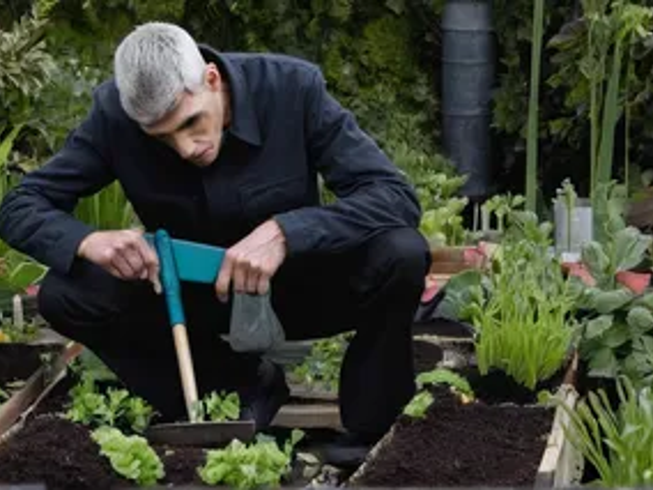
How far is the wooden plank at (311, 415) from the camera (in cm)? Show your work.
Edges: (271, 422), (342, 424)
Actual size ≈ 15.6 cm
Apparent size = √((342 - 271)² + (424 - 422)²) = 71 px
Focal length ≈ 1960 px
Depth = focal length × actual size / apparent size = 1960 × 15.6 / 71 = 430.6 cm
